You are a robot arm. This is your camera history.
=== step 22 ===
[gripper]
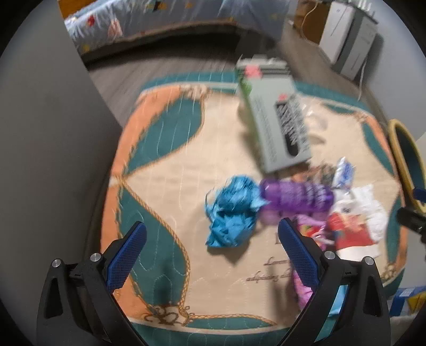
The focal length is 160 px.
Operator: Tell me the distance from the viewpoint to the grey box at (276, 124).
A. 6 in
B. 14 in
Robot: A
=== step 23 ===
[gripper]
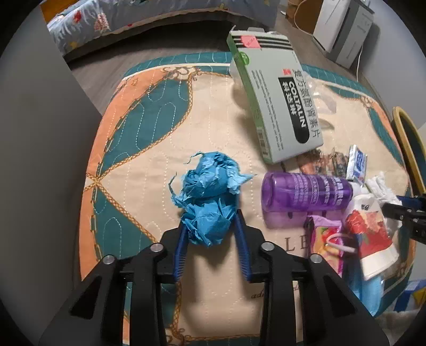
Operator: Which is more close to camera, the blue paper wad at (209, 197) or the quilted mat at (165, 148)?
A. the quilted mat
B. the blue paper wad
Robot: B
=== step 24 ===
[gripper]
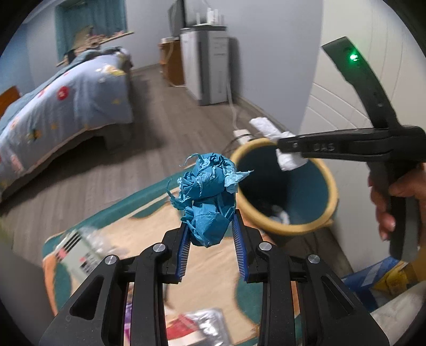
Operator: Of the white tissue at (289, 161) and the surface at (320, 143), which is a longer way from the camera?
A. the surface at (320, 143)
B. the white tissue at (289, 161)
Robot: B
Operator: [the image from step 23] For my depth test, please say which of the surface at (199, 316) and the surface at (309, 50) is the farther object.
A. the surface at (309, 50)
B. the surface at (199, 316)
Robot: A
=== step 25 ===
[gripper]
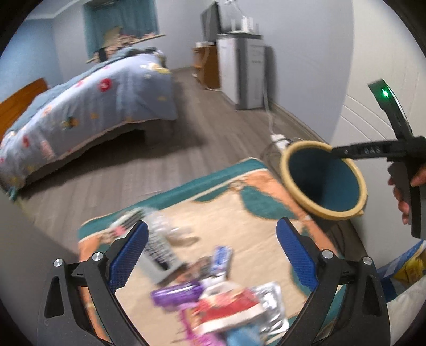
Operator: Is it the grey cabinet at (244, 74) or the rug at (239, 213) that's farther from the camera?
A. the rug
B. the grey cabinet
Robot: B
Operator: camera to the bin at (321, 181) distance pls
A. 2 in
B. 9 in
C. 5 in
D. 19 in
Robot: D
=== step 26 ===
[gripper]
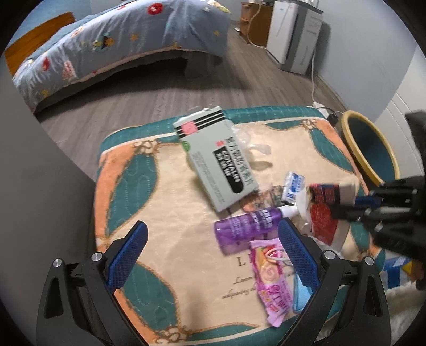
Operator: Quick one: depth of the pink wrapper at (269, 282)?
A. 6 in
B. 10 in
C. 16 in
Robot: A
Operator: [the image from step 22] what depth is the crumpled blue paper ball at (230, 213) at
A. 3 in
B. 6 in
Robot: B
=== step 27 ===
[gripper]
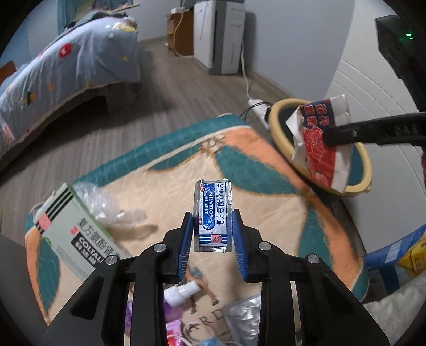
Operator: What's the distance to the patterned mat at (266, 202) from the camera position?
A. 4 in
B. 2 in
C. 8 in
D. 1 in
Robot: C
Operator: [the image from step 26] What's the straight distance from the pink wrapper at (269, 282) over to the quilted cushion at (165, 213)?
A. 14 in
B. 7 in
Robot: B
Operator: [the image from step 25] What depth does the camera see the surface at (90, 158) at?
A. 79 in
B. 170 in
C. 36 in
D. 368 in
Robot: C
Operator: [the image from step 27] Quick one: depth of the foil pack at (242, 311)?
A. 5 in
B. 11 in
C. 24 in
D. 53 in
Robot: A
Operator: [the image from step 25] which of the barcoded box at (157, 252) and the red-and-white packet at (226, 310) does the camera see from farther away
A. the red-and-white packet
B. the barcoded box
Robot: B
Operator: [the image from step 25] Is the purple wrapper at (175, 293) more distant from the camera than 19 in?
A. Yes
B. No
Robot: B
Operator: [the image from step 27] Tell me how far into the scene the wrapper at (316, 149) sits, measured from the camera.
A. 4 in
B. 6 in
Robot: B
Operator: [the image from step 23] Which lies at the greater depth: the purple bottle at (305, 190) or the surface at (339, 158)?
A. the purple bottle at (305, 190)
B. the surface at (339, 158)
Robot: B
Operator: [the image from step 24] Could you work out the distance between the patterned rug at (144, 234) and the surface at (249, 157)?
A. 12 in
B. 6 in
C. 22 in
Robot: A
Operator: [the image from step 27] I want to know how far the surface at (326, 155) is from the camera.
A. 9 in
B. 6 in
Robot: B
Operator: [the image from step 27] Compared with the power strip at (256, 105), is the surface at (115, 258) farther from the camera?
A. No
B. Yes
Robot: A
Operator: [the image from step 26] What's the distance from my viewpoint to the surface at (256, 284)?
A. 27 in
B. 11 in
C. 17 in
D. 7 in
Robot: D
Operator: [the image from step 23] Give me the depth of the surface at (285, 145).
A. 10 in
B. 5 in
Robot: B
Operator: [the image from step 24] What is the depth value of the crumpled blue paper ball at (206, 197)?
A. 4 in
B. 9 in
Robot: A
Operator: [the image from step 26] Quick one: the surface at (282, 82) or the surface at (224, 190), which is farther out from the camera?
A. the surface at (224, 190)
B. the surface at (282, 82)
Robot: B
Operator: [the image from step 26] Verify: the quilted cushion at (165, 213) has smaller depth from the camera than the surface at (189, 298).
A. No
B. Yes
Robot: A
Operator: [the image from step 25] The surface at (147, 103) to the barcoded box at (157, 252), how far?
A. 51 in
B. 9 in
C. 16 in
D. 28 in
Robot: D
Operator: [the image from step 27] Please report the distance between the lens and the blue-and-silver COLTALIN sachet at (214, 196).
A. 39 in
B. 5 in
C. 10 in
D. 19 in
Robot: B
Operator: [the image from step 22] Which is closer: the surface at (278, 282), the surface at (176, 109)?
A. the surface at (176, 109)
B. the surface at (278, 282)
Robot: B
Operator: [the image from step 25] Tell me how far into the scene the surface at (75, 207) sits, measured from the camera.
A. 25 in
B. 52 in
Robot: A
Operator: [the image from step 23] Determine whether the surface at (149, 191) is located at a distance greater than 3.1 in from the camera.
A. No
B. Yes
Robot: B
